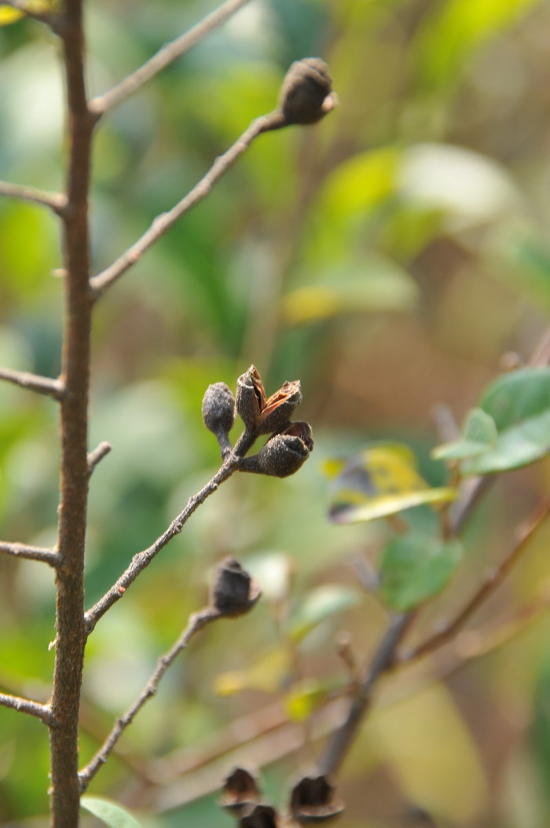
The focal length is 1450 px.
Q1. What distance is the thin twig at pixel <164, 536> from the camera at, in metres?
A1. Roughly 0.136 metres.

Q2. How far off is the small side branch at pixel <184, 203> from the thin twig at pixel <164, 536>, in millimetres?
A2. Estimated: 32 millimetres.

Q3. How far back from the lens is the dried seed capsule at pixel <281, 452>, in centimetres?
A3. About 13.7 centimetres from the camera.

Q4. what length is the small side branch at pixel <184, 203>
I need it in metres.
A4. It comes to about 0.025 metres.

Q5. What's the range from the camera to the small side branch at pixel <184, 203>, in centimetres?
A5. Its depth is about 13.9 centimetres.

